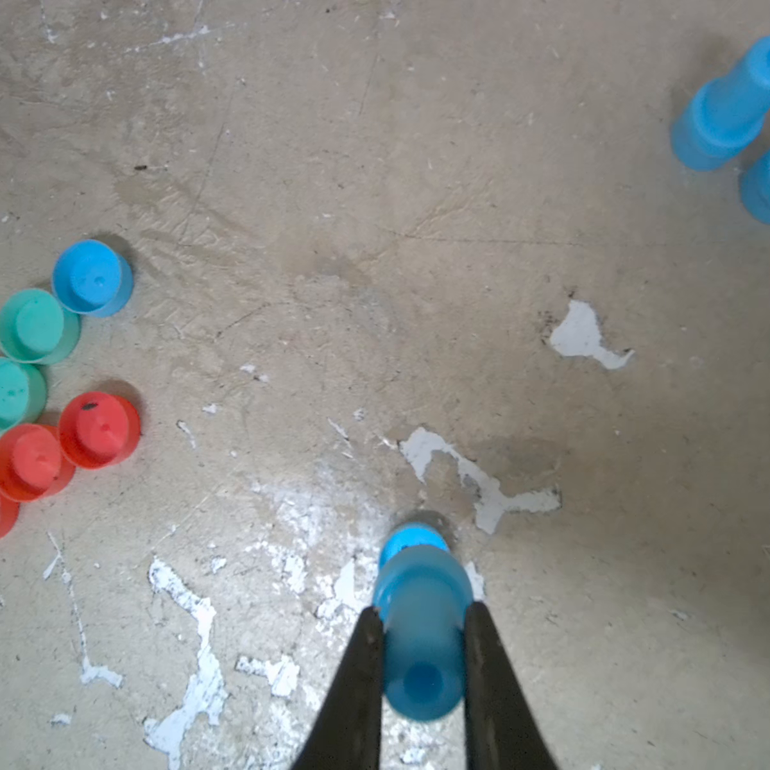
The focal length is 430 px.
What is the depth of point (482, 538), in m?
0.161
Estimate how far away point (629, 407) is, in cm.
16.4
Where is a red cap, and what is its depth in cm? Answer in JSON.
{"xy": [101, 423], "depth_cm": 16.4}
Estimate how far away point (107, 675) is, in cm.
15.9
